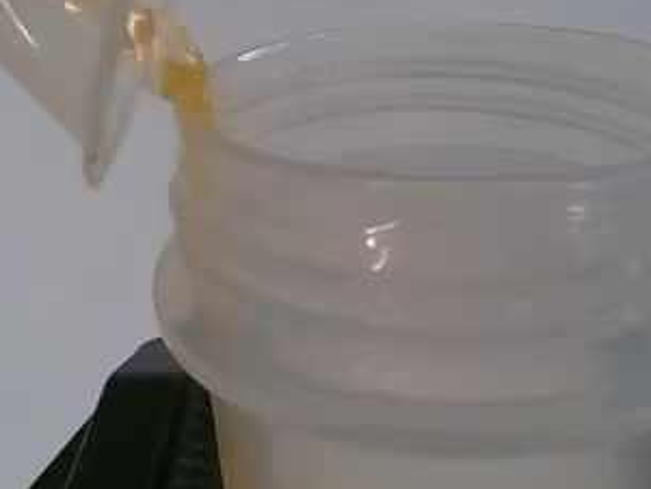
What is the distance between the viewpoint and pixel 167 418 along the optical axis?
71 mm

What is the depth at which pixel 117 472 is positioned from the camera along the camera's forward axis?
0.217ft

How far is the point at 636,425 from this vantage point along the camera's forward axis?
0.075 meters

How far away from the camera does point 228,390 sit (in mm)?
75

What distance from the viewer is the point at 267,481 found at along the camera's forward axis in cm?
7.7
